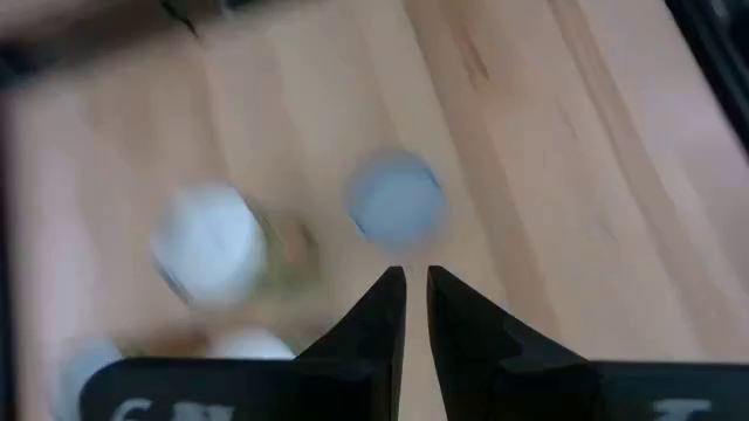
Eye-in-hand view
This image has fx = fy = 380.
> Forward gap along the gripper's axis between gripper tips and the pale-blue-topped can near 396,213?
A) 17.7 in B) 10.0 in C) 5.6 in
C
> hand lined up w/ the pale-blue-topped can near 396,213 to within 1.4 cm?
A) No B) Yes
A
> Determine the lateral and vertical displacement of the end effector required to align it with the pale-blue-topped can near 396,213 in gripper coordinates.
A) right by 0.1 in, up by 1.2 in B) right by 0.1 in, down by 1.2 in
B
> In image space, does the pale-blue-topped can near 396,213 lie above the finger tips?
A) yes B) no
A
